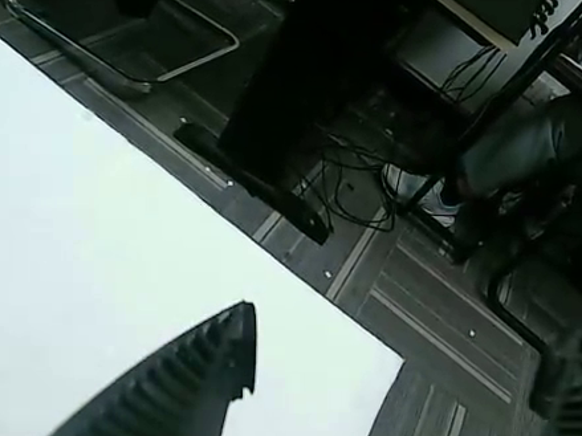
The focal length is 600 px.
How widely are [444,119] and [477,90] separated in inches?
6.10

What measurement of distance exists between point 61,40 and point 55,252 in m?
1.27

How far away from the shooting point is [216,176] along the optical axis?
150.0cm

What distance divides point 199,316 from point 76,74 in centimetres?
126.1

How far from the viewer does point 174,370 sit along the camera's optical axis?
10.5 centimetres

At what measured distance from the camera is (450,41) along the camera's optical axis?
2.00m

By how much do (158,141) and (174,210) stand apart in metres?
1.06

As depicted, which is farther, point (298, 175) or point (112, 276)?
point (298, 175)

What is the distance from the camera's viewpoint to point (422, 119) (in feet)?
6.98

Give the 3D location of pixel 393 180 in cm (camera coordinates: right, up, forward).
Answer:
(29.9, 10.9, 175.1)

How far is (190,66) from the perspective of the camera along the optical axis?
1.72 metres

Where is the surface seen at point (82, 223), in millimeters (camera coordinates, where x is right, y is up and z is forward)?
(-147, -4, 425)

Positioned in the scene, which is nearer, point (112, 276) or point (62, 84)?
point (112, 276)

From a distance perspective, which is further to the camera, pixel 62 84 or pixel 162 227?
pixel 62 84

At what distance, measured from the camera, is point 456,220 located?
1767mm

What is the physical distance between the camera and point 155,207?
464mm

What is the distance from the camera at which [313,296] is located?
476 millimetres

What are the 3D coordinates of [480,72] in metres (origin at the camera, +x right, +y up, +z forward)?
(0.628, 0.482, 1.998)

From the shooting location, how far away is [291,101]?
1.33 meters

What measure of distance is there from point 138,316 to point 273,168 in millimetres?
1079

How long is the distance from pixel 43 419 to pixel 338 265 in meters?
1.19
